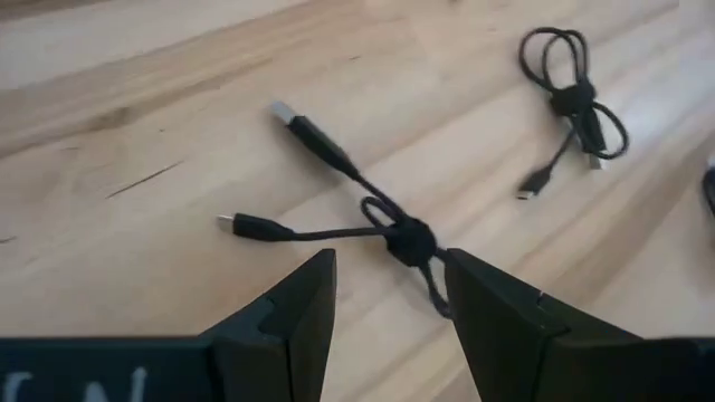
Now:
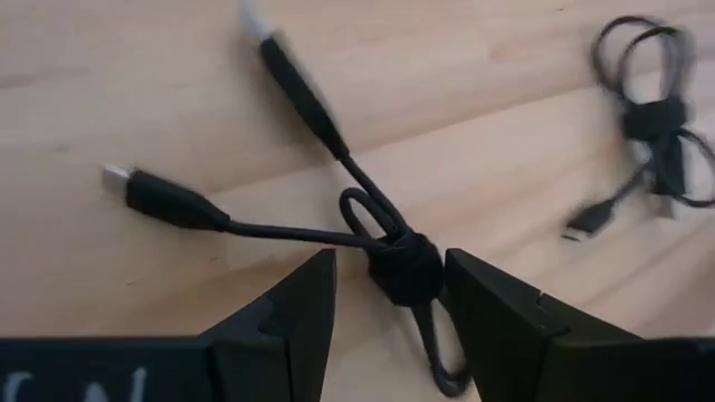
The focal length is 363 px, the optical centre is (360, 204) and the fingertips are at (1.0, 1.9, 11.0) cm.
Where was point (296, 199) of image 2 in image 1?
[331, 209]
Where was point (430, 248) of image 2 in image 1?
[424, 227]
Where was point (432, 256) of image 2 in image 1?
[427, 232]
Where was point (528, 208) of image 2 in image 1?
[489, 182]
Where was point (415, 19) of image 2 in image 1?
[383, 68]
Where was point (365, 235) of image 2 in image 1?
[381, 226]
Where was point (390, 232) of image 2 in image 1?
[397, 221]
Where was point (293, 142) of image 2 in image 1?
[321, 174]
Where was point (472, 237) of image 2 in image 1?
[452, 210]
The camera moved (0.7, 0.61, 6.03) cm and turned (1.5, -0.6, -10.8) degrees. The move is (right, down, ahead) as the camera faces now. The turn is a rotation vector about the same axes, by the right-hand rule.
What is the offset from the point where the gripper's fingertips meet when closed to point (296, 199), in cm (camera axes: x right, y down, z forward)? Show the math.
Match in image 1: (331, 209)
Lens distortion: small
With the camera's turn undone = (331, 209) rotated by (-1.5, 0.6, 10.8) degrees = (333, 213)
Disparity in x = 333 − 296 = 37 px
Pixels from centre = 333 − 360 = -27 px
Depth = (focal length × move right − pixels from centre × move ahead) ÷ disparity = (363 × 0.7 − (-27) × 6.03) ÷ 37 = (254.1 − (-162.81)) ÷ 37 = 416.91 ÷ 37 = 11.3 cm
Right of the camera = (x − centre x) × depth ÷ focal length = (296 − 360) × 11.3 ÷ 363 = -2.0 cm
Down from the camera = (y − centre y) × depth ÷ focal length = (199 − 204) × 11.3 ÷ 363 = -0.2 cm
From the fingertips = (right, down, depth) − fingertips = (-2.0, -0.2, 11.3) − (1.0, 1.9, 11.0) = (-3.0, -2.1, 0.3) cm
If I closed now, would that point be between the fingertips? no
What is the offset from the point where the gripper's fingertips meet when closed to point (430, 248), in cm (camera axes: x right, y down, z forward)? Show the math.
Match in image 1: (424, 227)
Lens distortion: small
With the camera's turn undone = (424, 227) rotated by (-1.5, 0.6, 10.8) degrees = (422, 249)
Disparity in x = 422 − 430 = -8 px, too small to triangulate
Depth by eye ≈ 11.5 cm
Right of the camera = (x − centre x) × depth ÷ focal length = (430 − 360) × 11.5 ÷ 363 = 2.2 cm
Down from the camera = (y − centre y) × depth ÷ focal length = (248 − 204) × 11.5 ÷ 363 = 1.4 cm
From the fingertips = (right, down, depth) − fingertips = (2.2, 1.4, 11.5) − (1.0, 1.9, 11.0) = (1.2, -0.5, 0.5) cm
If I closed now, would that point be between the fingertips? maybe
